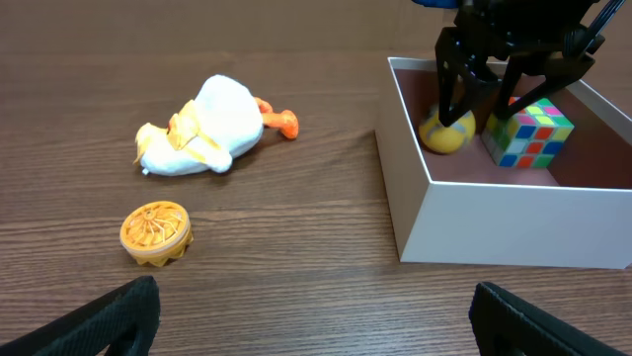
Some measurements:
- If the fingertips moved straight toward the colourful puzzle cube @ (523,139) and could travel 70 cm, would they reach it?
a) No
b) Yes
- b
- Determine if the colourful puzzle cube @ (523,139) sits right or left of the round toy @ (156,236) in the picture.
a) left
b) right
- b
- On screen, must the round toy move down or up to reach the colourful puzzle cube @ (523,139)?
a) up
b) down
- a
